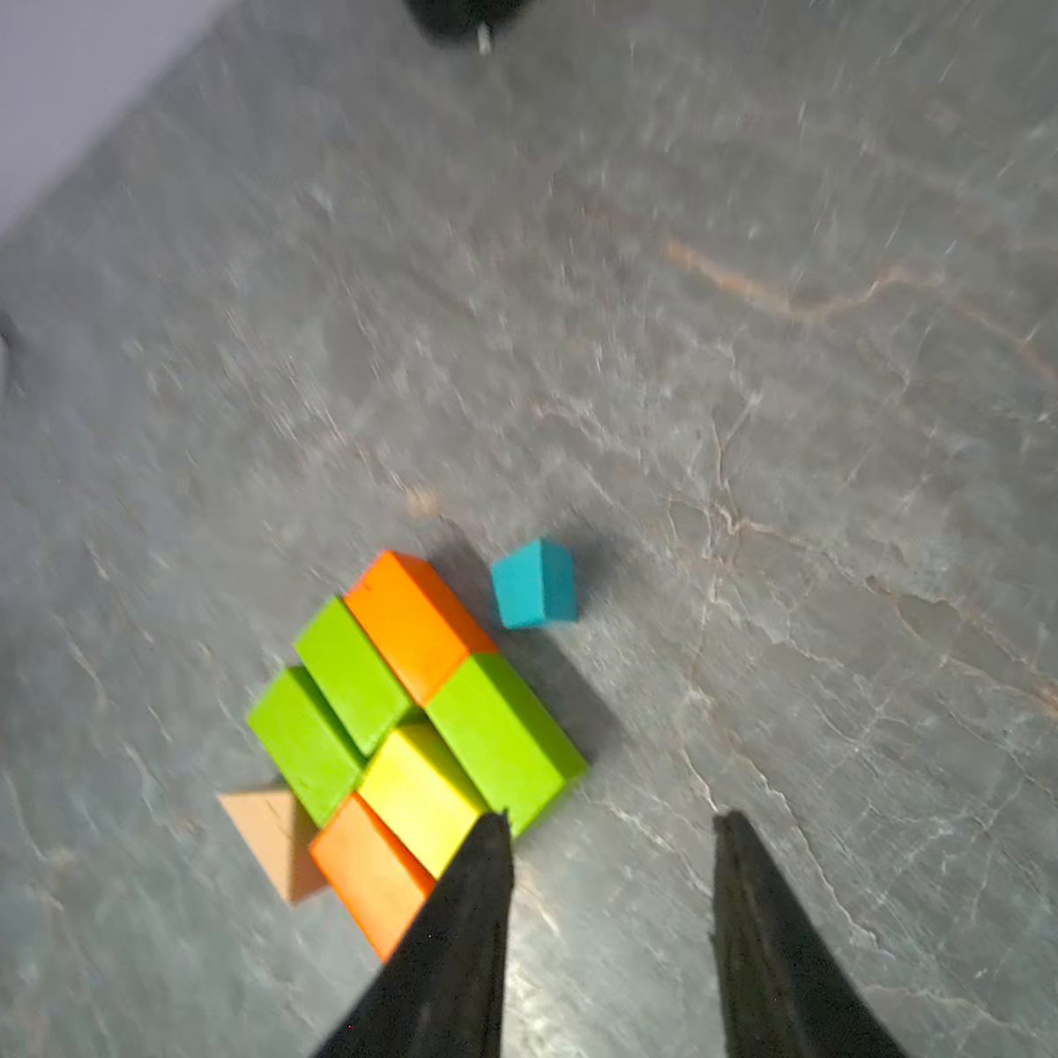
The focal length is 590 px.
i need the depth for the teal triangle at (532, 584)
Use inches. Somewhere near 9.4in.
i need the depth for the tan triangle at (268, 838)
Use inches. Somewhere near 9.8in.
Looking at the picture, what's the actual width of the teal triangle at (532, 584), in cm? About 3.6cm across.
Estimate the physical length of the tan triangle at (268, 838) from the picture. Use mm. 49mm, roughly.
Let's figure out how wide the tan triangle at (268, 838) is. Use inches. About 1.1in, judging by the image.
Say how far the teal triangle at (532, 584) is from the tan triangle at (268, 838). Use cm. Estimated: 15.0cm.
